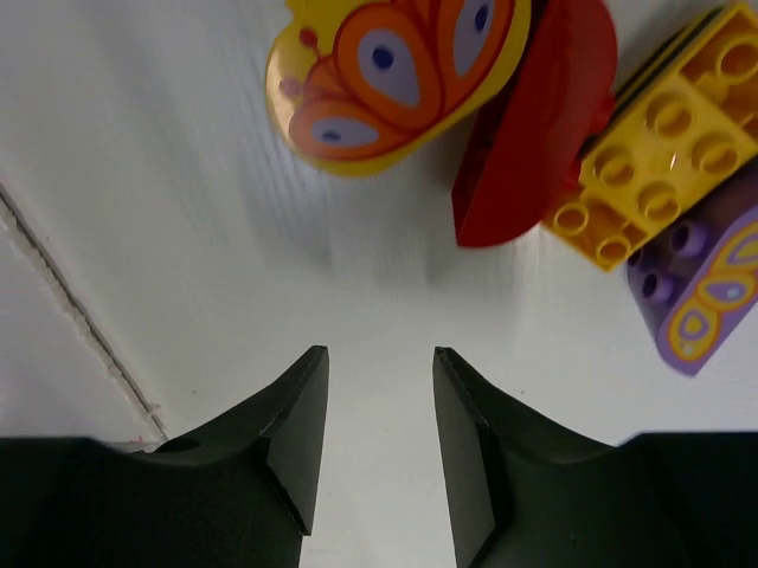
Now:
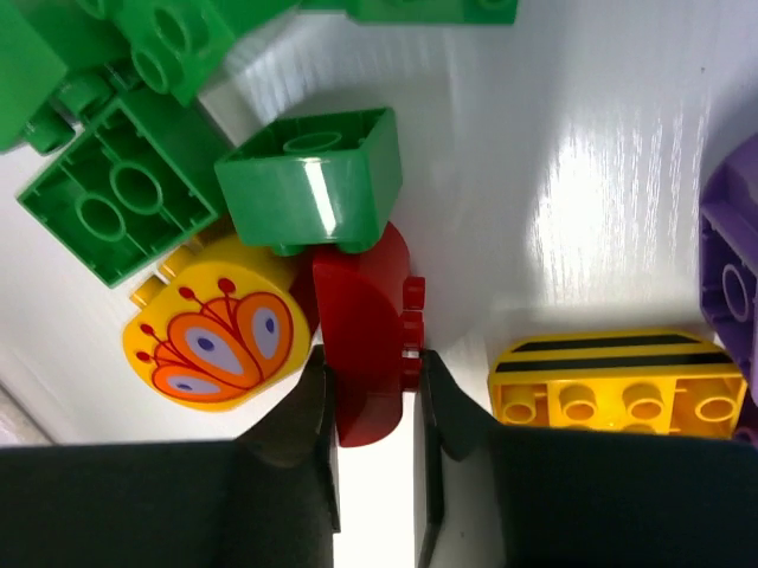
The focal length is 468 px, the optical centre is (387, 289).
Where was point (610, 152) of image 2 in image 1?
out of view
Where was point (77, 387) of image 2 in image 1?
[88, 165]
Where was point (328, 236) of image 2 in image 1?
out of view
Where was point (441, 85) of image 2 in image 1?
out of view
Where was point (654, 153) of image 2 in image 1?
out of view
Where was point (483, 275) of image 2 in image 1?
out of view
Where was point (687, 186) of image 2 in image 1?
out of view
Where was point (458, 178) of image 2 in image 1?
out of view
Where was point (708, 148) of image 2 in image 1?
out of view
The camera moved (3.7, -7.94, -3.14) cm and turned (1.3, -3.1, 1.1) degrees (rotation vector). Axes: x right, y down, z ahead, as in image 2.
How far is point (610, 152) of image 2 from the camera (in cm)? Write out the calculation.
In image 1: out of view, so can't triangulate
Depth ≈ 10.5 cm
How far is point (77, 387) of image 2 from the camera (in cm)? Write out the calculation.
In image 1: (88, 165)
Lens distortion: small
Without the rotation = (88, 165) rotated by (-1.3, 3.1, -1.1) degrees = (122, 185)
Parallax in y = 185 - 387 = -202 px
Pixels from centre = 185 - 289 = -104 px
Depth = (focal length · move down - pixels from centre · move ahead) / parallax = (468 · (-7.94) - (-104) · (-3.14)) / (-202) = (-3715.92 - 326.56) / (-202) = -4042.48 / (-202) = 20.0 cm
